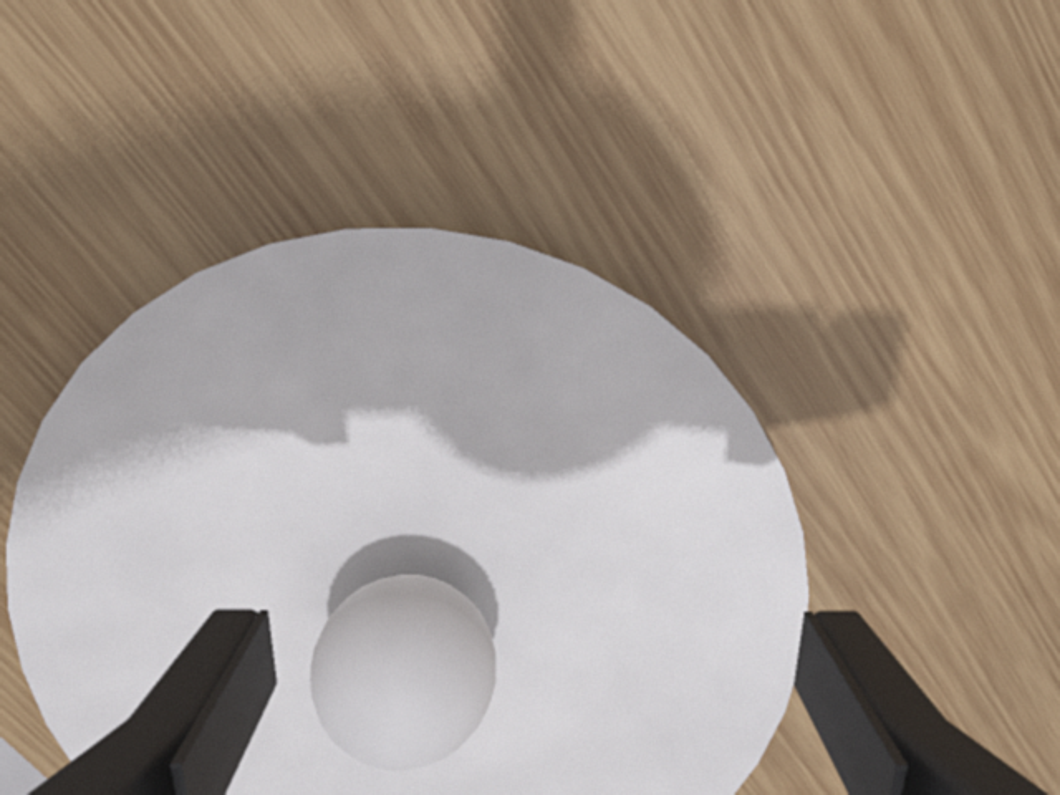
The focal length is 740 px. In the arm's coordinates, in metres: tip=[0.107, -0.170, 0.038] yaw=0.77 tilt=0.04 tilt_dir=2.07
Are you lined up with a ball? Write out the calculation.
Ball: at (403, 673)
Where the gripper would land: (529, 463)
Error right in the picture: about -0.035 m
Error up in the picture: about -0.042 m
Picture right, in the arm's axes = (cos(yaw), sin(yaw)) = (cos(0.77), sin(0.77)) = (0.718, 0.696)
Picture up, in the arm's axes = (-sin(yaw), cos(yaw)) = (-0.696, 0.718)
Move = error right * picture right + error up * picture up = -0.035 * (0.718, 0.696) + (-0.042) * (-0.696, 0.718) = (0.004, -0.055) m
Target = tip + move = (0.107, -0.170) + (0.004, -0.055) = (0.111, -0.225) m
Length of the move = sqrt(0.004^2 + (-0.055)^2) = 0.055 m
Lined up (within 0.02 m)? 0.055 >= 0.02, so no
